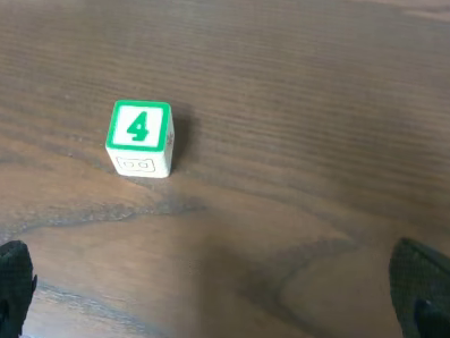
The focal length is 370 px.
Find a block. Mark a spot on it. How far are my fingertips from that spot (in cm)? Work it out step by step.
Where the fingertips would meet: pixel (204, 269), depth: about 9.5 cm
Block: pixel (138, 143), depth: about 18.2 cm
Ahead = object depth - fingertip depth = 18.2 - 9.5 = 8.7 cm
Right of the fingertips: about -3.2 cm
Down from the fingertips: about -3.0 cm
Straight-line distance = sqrt(ahead^2 + right^2 + down^2) = sqrt(8.7^2 + (-3.2)^2 + (-3.0)^2) = 9.7 cm
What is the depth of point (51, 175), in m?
0.20
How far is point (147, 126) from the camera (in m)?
0.19
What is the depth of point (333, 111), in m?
0.23
